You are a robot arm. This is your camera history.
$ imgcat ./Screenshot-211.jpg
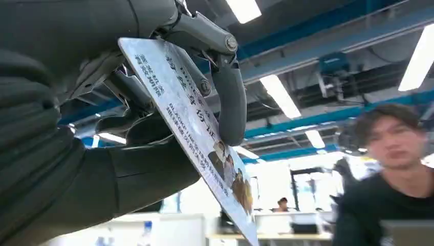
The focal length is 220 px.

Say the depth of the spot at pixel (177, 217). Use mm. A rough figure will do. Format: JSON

{"estimate_mm": 574}

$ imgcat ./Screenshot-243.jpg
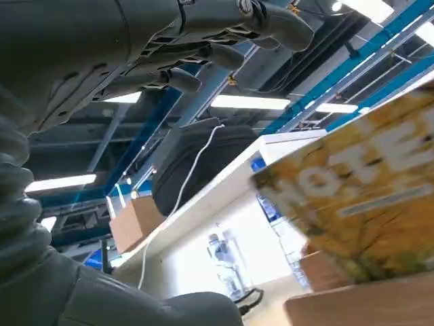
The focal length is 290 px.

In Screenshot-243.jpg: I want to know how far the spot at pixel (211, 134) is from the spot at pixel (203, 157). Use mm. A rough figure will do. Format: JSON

{"estimate_mm": 54}

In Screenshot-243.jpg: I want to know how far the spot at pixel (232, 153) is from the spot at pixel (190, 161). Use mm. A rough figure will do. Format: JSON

{"estimate_mm": 89}

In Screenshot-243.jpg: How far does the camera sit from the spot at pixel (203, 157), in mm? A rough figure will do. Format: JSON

{"estimate_mm": 617}

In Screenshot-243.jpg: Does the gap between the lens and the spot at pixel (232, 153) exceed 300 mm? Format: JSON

{"estimate": true}

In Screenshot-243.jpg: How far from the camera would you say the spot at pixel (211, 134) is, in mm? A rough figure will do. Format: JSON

{"estimate_mm": 630}

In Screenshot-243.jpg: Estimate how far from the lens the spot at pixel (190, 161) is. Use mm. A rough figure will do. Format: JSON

{"estimate_mm": 624}

